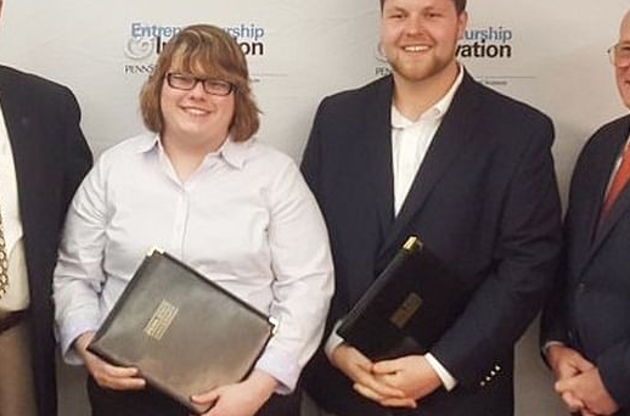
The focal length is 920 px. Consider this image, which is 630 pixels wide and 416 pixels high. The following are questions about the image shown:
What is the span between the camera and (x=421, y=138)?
2188mm

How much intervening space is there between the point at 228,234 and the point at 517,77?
3.26 ft

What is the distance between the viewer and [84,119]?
257cm

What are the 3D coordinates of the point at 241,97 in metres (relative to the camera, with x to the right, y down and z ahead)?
(-0.16, -0.24, 2.01)

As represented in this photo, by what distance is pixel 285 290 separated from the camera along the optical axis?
202 cm

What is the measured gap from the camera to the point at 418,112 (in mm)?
2203

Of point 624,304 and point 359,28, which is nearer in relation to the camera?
point 624,304

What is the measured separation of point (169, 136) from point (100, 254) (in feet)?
1.02

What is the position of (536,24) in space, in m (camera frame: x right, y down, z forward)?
(0.59, -0.49, 2.50)

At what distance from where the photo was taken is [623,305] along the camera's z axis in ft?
6.62

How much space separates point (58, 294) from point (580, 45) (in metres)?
1.50

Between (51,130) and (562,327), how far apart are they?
4.27 ft

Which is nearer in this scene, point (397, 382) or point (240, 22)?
point (397, 382)

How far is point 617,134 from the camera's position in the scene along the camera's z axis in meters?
2.22

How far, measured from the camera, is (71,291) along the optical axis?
2.05 metres

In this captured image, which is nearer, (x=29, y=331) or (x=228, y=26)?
(x=29, y=331)

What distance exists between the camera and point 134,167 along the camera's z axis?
2038 millimetres

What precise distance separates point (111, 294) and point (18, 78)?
55cm

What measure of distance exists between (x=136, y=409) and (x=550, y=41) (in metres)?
1.44

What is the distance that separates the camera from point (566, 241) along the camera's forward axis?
223cm

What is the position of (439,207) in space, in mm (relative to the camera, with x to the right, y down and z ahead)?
(283, -1, 2102)
